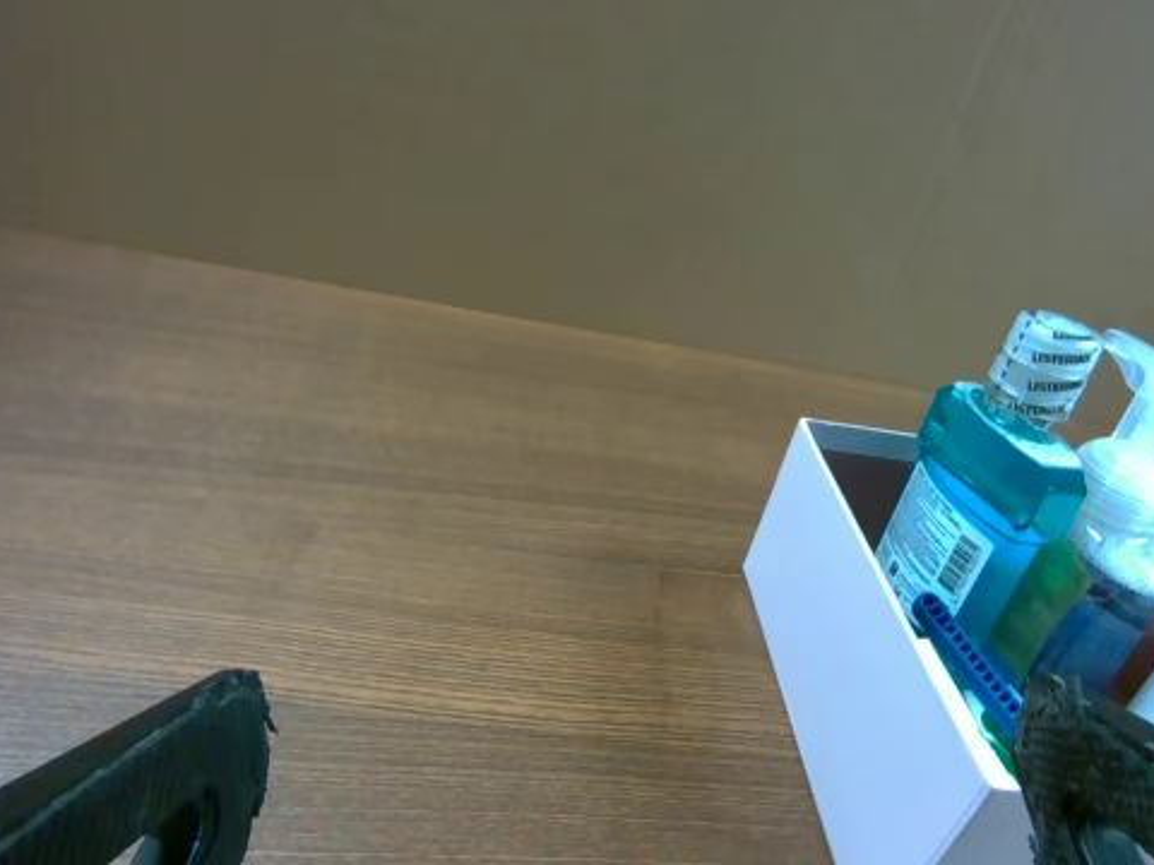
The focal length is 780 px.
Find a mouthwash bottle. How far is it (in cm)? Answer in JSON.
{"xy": [994, 488], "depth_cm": 30.0}
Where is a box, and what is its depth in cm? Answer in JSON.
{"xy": [919, 801], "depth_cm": 22.6}
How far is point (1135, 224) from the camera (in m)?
0.602
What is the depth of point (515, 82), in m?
0.522
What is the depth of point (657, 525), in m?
0.422
